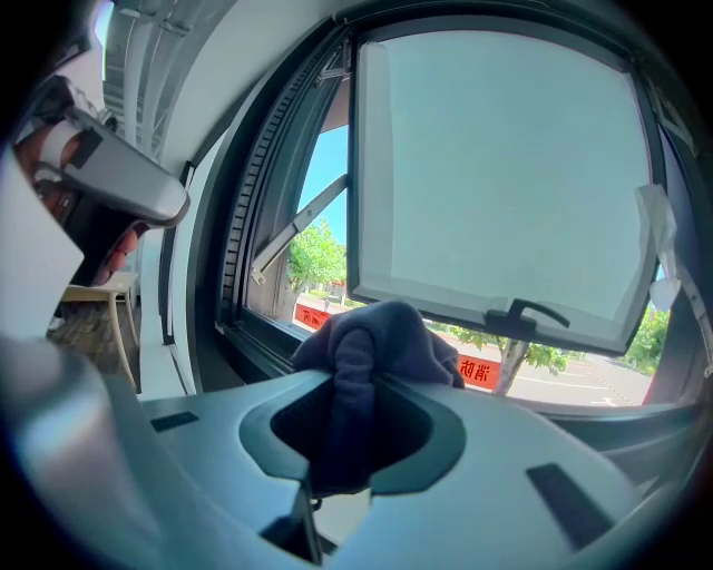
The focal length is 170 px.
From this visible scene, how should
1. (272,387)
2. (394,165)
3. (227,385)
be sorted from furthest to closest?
1. (394,165)
2. (227,385)
3. (272,387)

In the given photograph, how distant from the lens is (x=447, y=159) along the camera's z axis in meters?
0.278

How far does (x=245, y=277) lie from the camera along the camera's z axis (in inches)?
7.88

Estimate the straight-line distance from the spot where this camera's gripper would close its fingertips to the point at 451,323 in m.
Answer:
0.322

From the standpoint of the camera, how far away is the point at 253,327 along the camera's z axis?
18.7 cm

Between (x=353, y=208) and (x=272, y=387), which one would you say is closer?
(x=272, y=387)

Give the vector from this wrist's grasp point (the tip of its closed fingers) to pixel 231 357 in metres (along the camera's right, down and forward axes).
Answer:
(-0.164, 0.045, 0.077)

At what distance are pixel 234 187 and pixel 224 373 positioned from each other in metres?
0.279

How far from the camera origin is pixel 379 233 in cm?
40.2

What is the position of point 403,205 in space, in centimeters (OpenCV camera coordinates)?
(10.3, -18.1, 35.3)

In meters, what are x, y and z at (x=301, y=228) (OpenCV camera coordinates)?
(-0.100, -0.099, 0.277)

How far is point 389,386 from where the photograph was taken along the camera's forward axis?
0.082m

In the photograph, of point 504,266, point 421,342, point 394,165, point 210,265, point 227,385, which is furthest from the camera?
point 394,165

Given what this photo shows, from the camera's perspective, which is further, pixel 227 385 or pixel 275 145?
pixel 227 385

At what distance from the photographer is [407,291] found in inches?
16.05

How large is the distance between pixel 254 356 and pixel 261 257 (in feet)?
0.481

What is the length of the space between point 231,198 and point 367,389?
0.264m

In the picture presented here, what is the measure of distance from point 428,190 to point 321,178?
0.768ft

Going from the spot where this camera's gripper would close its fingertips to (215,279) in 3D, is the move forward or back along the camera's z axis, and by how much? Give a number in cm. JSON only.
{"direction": "forward", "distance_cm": 8.0}

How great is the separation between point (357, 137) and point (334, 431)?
1.647ft

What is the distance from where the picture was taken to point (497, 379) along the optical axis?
2.491 m

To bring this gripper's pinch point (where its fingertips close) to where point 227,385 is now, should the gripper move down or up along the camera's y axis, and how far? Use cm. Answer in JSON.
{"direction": "down", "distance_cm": 11.5}

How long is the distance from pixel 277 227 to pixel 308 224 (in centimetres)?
5.4

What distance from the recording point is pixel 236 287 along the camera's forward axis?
0.193m

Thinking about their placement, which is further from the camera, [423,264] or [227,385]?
[423,264]

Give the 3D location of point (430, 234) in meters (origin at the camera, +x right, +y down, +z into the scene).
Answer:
(0.158, -0.112, 0.344)

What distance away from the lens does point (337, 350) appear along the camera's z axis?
100mm
